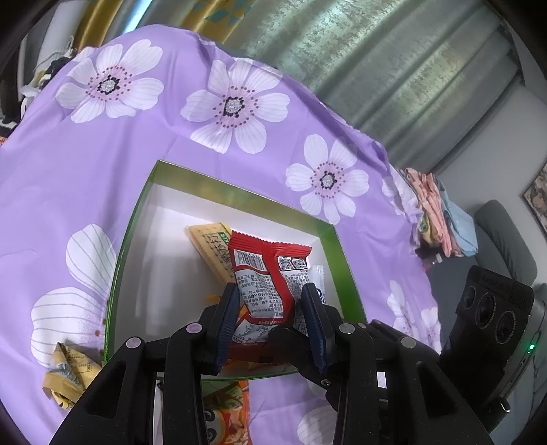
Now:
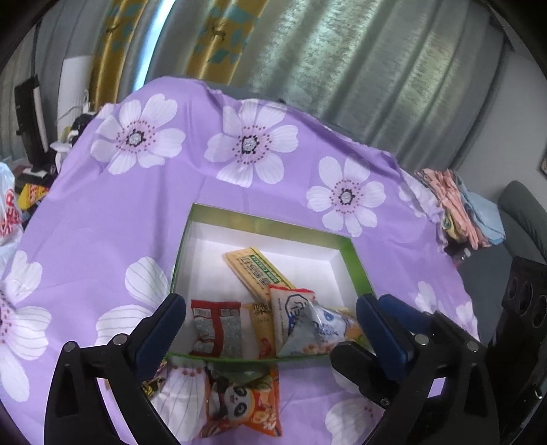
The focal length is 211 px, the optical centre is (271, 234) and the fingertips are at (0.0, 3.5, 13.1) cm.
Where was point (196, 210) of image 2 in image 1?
[160, 169]
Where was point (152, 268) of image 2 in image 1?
[99, 240]
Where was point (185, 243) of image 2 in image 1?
[140, 212]
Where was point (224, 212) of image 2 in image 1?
[193, 176]
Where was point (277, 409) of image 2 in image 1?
[248, 425]
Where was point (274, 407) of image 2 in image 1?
[245, 425]
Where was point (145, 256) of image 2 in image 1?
[92, 223]
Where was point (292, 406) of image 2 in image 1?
[261, 418]
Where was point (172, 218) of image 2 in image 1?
[130, 181]
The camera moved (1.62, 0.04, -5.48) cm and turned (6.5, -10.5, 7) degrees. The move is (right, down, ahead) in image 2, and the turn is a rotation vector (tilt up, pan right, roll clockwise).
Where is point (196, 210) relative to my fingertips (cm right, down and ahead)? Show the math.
Match in image 1: (160, 169)
Lens distortion: too large to triangulate
Depth ≈ 27.7 cm
Right of the camera ≈ -10.4 cm
Down from the camera ≈ -3.3 cm
Offset = (right, down, depth) - fingertips = (-10.4, -3.3, 27.7) - (0.0, 3.5, 13.1) = (-10.4, -6.8, 14.6) cm
Would closing now pinch that exact spot? no
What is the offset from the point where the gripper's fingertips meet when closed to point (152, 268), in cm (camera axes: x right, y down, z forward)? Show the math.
Match in image 1: (99, 240)
Lens distortion: large, but it has little effect on this depth
With the camera's turn undone = (99, 240) rotated by (-6.5, 10.5, -7) degrees = (157, 279)
Shift in y = 279 - 268 = 11 px
Pixels from centre = 279 - 234 = 45 px
Depth = (focal length · move down - pixels from centre · move ahead) / shift = (211 · 0.04 - 45 · (-5.48)) / 11 = (8.44 - (-246.6)) / 11 = 255.04 / 11 = 23.2 cm
Right of the camera ≈ -14.8 cm
Down from the camera ≈ 4.3 cm
Offset = (right, down, depth) - fingertips = (-14.8, 4.3, 23.2) - (0.0, 3.5, 13.1) = (-14.8, 0.8, 10.1) cm
Would closing now pinch that exact spot? no
